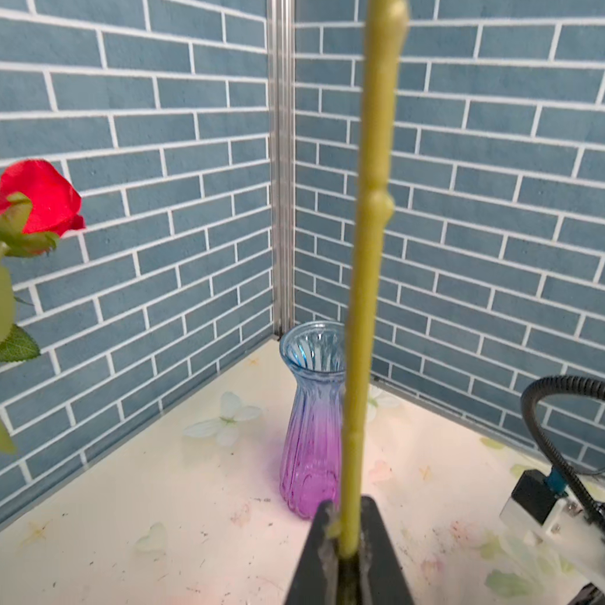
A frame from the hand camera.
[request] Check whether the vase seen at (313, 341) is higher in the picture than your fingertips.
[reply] Yes
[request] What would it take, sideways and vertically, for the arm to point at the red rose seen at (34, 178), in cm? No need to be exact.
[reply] 21 cm to the left, 3 cm up
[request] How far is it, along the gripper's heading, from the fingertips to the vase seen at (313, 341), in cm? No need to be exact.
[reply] Around 31 cm
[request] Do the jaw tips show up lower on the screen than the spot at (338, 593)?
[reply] No
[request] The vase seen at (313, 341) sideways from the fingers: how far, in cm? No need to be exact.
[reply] 4 cm to the left
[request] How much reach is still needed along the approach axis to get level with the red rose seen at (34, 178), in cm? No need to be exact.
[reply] Around 21 cm
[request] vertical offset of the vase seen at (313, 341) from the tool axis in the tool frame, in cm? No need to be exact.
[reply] 17 cm down
